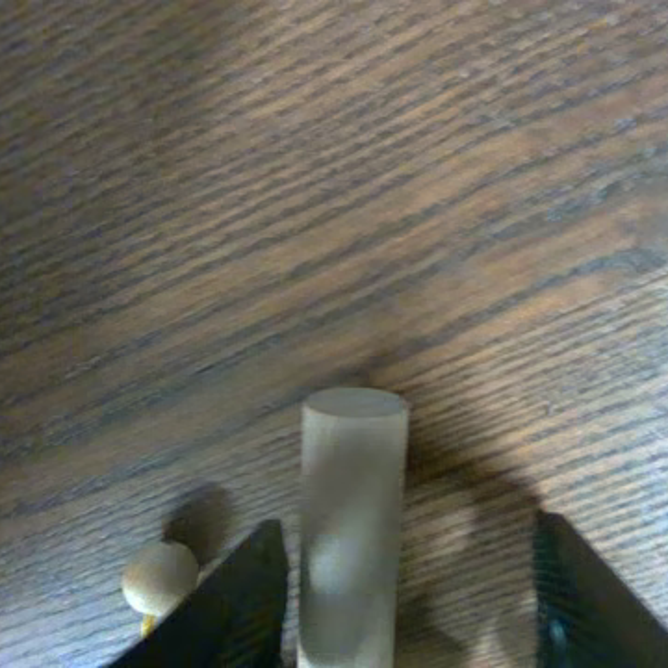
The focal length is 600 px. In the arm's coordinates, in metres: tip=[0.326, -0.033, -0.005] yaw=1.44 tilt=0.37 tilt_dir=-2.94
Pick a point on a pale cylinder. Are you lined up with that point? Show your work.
Pale cylinder: pixel (353, 520)
Spot straight below the gripper: (392, 552)
Offset right in the picture ≈ -0.004 m
Offset up in the picture ≈ 0.009 m
Picture right, in the arm's axes = (cos(yaw), sin(yaw)) = (cos(1.44), sin(1.44)) = (0.130, 0.991)
Picture up, in the arm's axes = (-sin(yaw), cos(yaw)) = (-0.991, 0.130)
Move = offset right × picture right + offset up × picture up = -0.004 × (0.130, 0.991) + 0.009 × (-0.991, 0.130) = (-0.009, -0.003) m
Target = tip + move = (0.326, -0.033) + (-0.009, -0.003) = (0.317, -0.036) m
Distance to move = √((-0.009)² + (-0.003)²) = 0.009 m
Lined up (within 0.02 m)? 0.009 < 0.02, so yes
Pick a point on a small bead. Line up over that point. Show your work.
Small bead: pixel (158, 576)
Spot straight below the gripper: (392, 552)
Offset right in the picture ≈ -0.039 m
Offset up in the picture ≈ -0.006 m
Picture right, in the arm's axes = (cos(yaw), sin(yaw)) = (cos(1.44), sin(1.44)) = (0.130, 0.991)
Picture up, in the arm's axes = (-sin(yaw), cos(yaw)) = (-0.991, 0.130)
Move = offset right × picture right + offset up × picture up = -0.039 × (0.130, 0.991) + (-0.006) × (-0.991, 0.130) = (0.001, -0.039) m
Target = tip + move = (0.326, -0.033) + (0.001, -0.039) = (0.327, -0.072) m
Distance to move = √(0.001² + (-0.039)²) = 0.039 m
Lined up before the move (within 0.02 m)? 0.039 ≥ 0.02, so no
